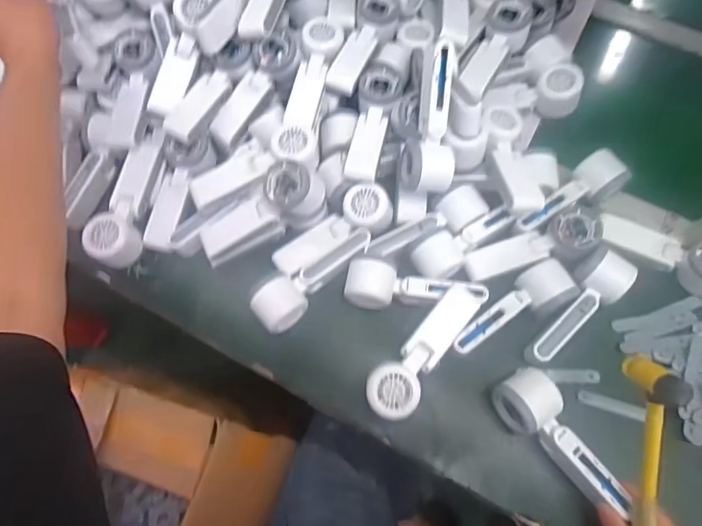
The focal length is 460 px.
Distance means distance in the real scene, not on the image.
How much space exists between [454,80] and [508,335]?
302mm

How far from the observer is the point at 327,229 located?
59.1 cm

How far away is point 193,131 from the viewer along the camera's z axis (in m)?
0.593

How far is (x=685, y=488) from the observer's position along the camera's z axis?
51.2 centimetres

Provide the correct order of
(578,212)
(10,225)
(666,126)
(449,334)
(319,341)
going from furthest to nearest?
(666,126)
(319,341)
(578,212)
(449,334)
(10,225)

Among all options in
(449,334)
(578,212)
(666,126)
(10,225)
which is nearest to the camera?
(10,225)

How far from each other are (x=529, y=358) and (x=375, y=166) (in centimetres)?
29.5

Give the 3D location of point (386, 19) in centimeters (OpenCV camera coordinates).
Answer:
(4.9, -33.3, 62.6)

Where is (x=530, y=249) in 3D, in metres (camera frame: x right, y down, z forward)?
(0.219, -0.016, 0.559)

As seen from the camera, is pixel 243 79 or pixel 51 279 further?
pixel 243 79

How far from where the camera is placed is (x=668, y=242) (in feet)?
1.860

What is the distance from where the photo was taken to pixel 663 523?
1.401 feet

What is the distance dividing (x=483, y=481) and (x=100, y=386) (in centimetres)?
60.0

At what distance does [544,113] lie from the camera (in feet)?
2.071

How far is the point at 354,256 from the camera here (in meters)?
0.560

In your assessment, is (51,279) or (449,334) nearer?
(51,279)

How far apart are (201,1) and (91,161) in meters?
0.247

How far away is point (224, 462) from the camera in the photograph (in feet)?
2.337

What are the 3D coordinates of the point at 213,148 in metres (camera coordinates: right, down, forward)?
(-0.189, -0.158, 0.630)

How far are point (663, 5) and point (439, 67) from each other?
802 mm

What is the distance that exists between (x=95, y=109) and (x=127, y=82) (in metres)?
0.072

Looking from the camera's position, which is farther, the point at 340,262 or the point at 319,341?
the point at 319,341

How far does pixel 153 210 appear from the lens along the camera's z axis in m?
0.595
